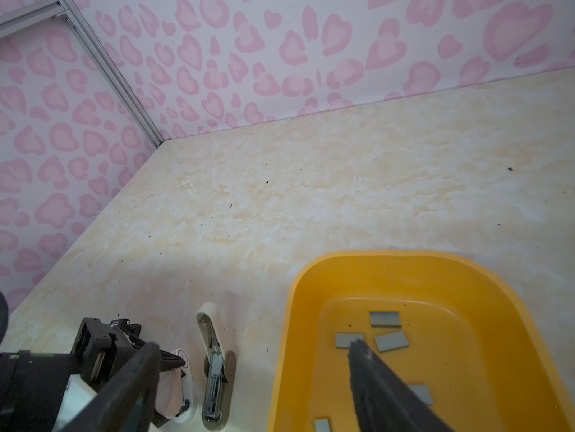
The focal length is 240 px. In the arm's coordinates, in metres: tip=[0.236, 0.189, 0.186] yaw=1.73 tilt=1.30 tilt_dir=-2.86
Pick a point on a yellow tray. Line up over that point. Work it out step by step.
Yellow tray: at (478, 354)
Spot straight below the gripper: (330, 424)
Gap right in the image ≈ 0.129 m
Gap up in the image ≈ 0.034 m
Image right, in the arm's axes = (cos(yaw), sin(yaw)) = (cos(1.73), sin(1.73)) = (-0.159, 0.987)
Image up, in the arm's axes = (-sin(yaw), cos(yaw)) = (-0.987, -0.159)
Move = gap right × image right + gap up × image up = 0.129 × (-0.159, 0.987) + 0.034 × (-0.987, -0.159) = (-0.054, 0.122) m
New position = tip + move = (0.236, 0.189) + (-0.054, 0.122) = (0.182, 0.311) m
Length of the move = √((-0.054)² + 0.122²) = 0.133 m
Lined up already (within 0.02 m)? 0.133 ≥ 0.02, so no
